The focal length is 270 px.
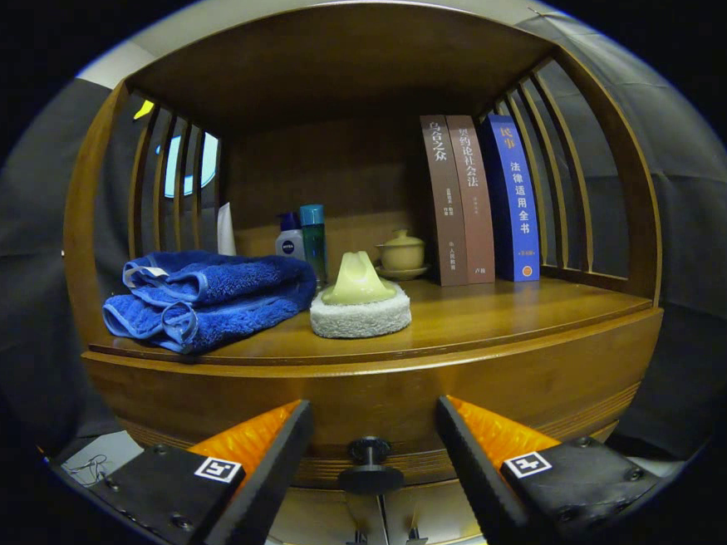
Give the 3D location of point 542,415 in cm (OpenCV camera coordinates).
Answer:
(11.4, 10.2, 12.1)

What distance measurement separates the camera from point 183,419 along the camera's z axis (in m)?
0.128

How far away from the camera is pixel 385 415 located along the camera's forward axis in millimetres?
124

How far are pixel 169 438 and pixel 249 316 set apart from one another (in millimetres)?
141

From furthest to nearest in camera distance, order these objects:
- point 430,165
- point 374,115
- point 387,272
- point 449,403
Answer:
point 374,115, point 387,272, point 430,165, point 449,403

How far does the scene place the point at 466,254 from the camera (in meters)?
0.319

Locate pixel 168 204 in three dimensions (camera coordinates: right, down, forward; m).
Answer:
(-0.275, -0.116, 0.300)

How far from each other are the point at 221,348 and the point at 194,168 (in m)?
0.380

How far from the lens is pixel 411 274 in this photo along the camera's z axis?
0.388 metres

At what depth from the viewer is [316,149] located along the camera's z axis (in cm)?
46.4

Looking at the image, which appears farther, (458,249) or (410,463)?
(458,249)

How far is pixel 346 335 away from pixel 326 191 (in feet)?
1.232

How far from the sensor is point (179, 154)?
30.6 cm

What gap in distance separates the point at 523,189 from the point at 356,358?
31.0 centimetres

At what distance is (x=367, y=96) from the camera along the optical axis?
1.228 feet

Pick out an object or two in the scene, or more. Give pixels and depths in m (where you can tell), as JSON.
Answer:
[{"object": "drawer knob", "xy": [369, 464]}, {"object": "worktop", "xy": [499, 311], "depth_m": 0.192}, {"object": "folded blue towel", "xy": [208, 298], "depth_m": 0.170}]

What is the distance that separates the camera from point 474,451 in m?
0.072

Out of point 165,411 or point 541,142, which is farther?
point 541,142
